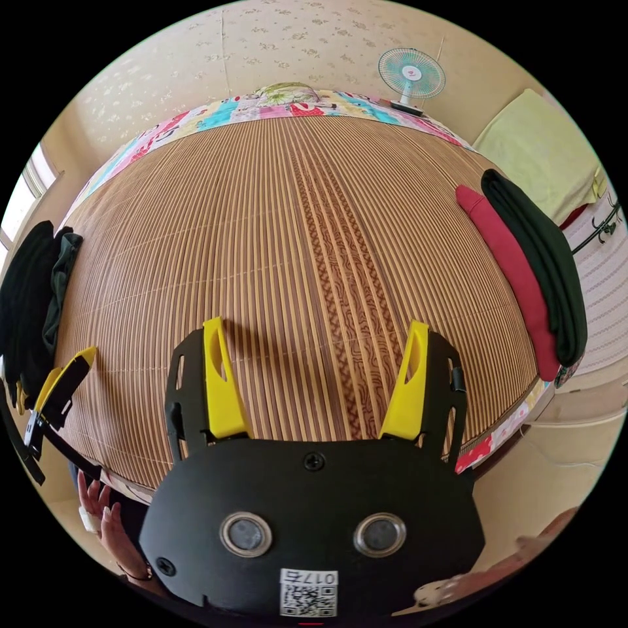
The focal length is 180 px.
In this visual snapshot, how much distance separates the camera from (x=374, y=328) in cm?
17.1

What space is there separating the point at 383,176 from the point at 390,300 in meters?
0.241

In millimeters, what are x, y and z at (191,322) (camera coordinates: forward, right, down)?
(166, -127, 2)

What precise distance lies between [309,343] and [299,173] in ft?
0.897

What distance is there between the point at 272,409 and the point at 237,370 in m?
0.046

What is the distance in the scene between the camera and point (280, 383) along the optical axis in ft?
0.502

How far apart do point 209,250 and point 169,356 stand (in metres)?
0.131

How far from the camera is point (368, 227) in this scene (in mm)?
208

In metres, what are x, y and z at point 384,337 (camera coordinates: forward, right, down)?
(0.168, 0.067, 0.016)

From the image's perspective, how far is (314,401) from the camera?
0.149 meters

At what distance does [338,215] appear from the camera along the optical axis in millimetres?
214

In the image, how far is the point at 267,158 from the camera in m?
0.260

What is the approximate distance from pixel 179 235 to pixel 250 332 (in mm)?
186

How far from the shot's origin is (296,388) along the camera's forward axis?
0.499 ft

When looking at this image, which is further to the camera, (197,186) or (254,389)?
(197,186)

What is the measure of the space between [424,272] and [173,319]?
289mm

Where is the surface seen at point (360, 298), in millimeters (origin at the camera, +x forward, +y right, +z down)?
(180, 46, -22)

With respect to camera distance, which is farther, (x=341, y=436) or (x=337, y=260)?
(x=337, y=260)

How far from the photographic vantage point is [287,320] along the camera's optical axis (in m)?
0.171

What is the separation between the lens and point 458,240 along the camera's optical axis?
0.690 ft
